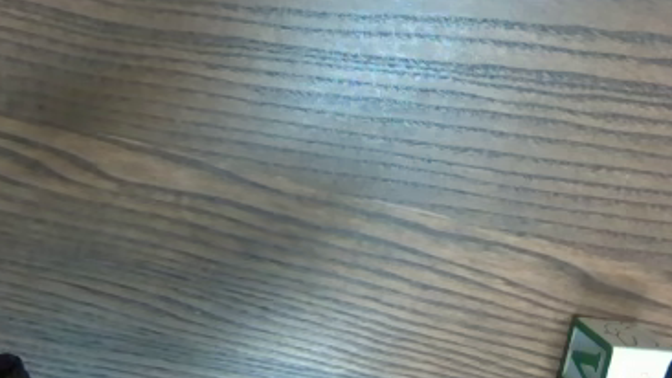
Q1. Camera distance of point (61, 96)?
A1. Point (61, 96) sits 20.7 cm from the camera.

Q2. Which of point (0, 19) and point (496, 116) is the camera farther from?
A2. Between point (0, 19) and point (496, 116), the more distant from the lens is point (496, 116).

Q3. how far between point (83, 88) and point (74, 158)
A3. In the real scene, point (83, 88) and point (74, 158) are separated by 2.5 cm, point to point.

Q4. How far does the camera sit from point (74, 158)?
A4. Along the camera's viewing axis, point (74, 158) is 21.2 cm out.

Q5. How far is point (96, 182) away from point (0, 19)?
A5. Point (96, 182) and point (0, 19) sit about 6.3 cm from each other.

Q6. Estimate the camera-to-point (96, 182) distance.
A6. The depth of point (96, 182) is 21.5 cm.

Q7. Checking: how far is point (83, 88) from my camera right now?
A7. Point (83, 88) sits 20.8 cm from the camera.

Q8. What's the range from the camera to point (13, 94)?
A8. From where the picture was taken, point (13, 94) is about 20.5 cm away.

